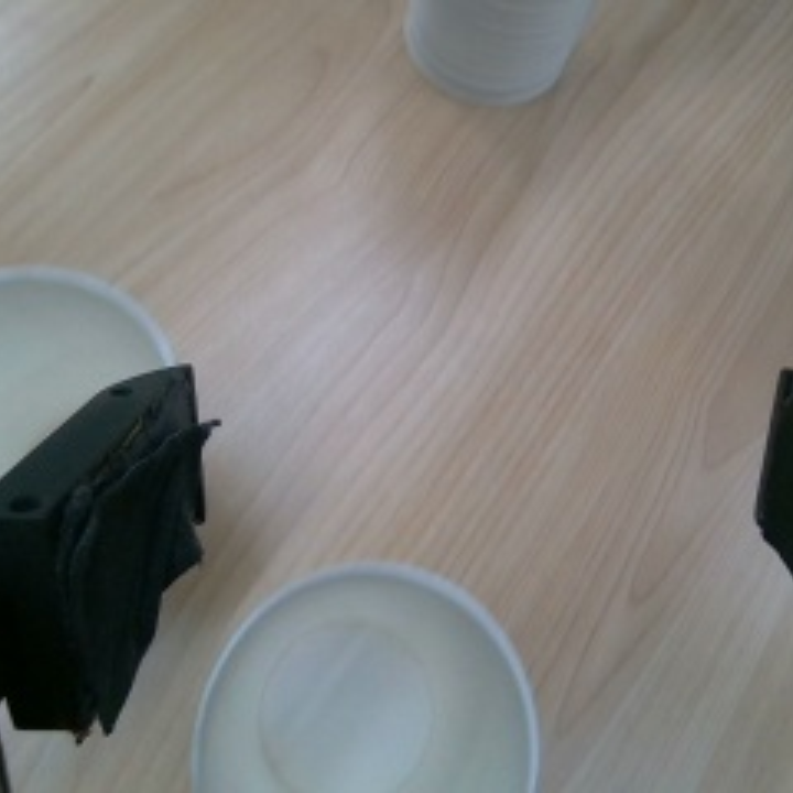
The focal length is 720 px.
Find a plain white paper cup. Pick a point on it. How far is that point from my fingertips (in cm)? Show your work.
Where the fingertips would meet: at (470, 444), depth ≈ 11.4 cm
Plain white paper cup: at (490, 47), depth ≈ 27.7 cm
Forward = object depth − fingertip depth = 27.7 − 11.4 = 16.3 cm
Right of the fingertips ≈ 2.2 cm
Down from the fingertips ≈ -14.3 cm
Distance = √(forward² + right² + down²) = √(16.3² + 2.2² + (-14.3)²) = 21.8 cm
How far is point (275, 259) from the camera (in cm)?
26.8
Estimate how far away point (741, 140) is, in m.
0.319
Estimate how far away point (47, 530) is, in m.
0.064
